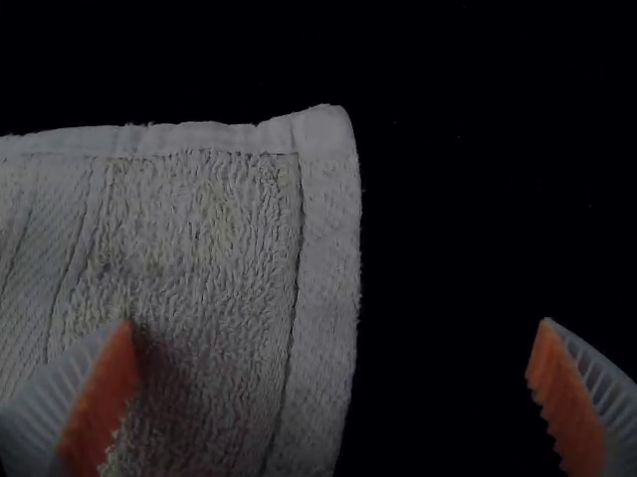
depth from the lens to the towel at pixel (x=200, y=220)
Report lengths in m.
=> 0.133
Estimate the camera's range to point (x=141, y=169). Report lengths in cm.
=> 13.7
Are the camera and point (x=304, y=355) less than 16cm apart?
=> Yes
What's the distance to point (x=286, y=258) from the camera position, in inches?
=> 5.2
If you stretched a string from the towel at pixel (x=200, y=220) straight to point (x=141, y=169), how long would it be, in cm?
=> 2.3
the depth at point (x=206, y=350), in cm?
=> 12.5
